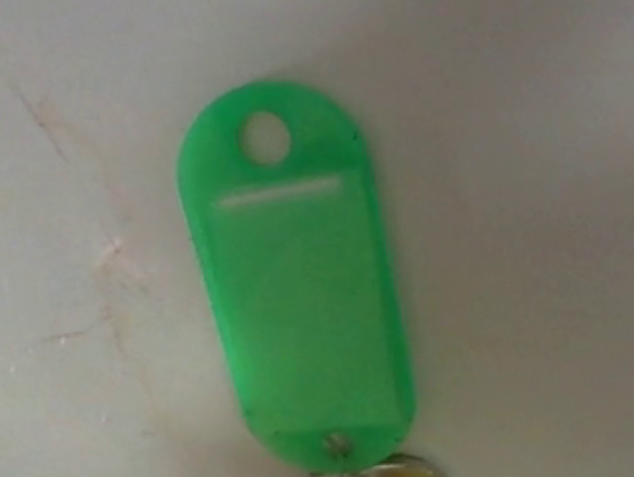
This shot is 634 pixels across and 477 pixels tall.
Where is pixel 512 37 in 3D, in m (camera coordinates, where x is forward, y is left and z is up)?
(0.078, -0.020, 0.020)

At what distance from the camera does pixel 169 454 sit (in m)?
0.103

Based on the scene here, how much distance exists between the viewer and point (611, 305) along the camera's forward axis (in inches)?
3.38

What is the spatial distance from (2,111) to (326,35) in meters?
0.039

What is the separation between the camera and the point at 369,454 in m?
0.095

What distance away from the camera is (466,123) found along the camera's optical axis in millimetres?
82

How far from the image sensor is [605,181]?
3.21 inches

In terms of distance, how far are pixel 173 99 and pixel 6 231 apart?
28mm

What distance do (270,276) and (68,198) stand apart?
0.026m

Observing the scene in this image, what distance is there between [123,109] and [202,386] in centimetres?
3.6

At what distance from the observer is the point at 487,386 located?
92 millimetres

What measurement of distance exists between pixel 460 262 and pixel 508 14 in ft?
0.089

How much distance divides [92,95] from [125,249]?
18mm

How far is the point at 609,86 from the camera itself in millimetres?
78

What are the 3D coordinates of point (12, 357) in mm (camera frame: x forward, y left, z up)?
(102, 41, -16)

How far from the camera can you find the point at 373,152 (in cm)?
8.4

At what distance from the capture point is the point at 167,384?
0.099 meters

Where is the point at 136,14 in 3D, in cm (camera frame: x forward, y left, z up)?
(8.3, 1.9, 2.4)
